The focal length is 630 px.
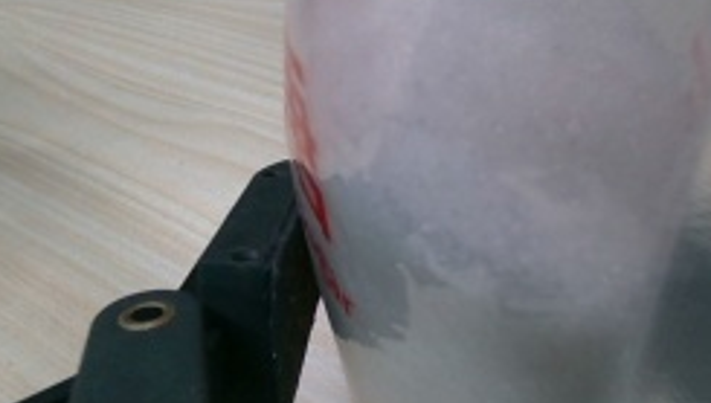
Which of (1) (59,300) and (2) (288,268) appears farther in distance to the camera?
(1) (59,300)

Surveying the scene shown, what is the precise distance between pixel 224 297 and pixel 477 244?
0.034 m

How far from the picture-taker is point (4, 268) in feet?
0.675

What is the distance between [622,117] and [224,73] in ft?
0.766

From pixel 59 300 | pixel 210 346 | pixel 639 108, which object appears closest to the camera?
pixel 639 108

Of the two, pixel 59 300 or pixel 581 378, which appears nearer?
pixel 581 378

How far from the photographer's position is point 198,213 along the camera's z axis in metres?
0.210

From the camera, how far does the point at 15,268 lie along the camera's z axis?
0.205 metres

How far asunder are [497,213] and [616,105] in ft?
0.049

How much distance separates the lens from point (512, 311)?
0.063 meters

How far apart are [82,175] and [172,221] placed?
0.048 meters

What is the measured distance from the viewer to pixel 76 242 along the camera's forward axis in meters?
0.209

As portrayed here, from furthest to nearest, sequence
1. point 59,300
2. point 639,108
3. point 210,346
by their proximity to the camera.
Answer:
point 59,300 → point 210,346 → point 639,108

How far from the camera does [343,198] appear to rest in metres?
0.071

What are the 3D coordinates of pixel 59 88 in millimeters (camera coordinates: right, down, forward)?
(-127, -49, 279)

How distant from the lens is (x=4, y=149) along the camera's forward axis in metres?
0.252

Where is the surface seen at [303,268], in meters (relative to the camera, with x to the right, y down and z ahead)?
(-0.007, 0.009, 0.090)

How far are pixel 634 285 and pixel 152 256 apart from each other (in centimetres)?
16.7

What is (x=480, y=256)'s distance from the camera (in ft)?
0.205

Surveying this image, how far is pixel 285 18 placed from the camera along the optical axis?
296mm

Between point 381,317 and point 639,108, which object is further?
point 381,317

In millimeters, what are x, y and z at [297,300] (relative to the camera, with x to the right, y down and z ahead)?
(-8, 14, 89)

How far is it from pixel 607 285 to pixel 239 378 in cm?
4.8
